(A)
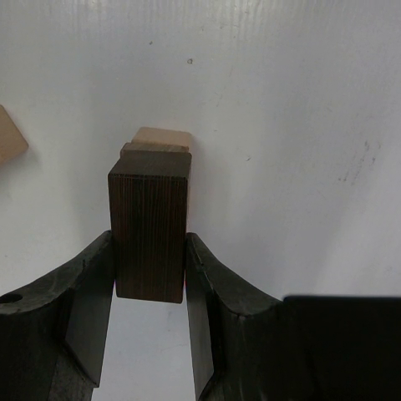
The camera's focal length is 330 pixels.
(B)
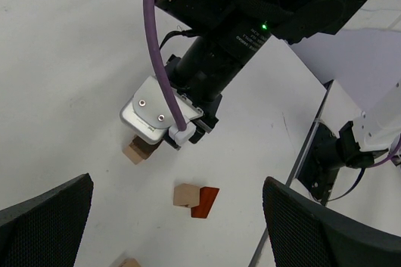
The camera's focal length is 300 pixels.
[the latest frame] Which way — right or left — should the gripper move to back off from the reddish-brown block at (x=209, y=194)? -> Left
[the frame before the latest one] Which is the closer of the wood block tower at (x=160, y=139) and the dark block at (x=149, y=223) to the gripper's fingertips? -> The dark block
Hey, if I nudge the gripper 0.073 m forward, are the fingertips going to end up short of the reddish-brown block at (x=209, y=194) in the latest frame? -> Yes
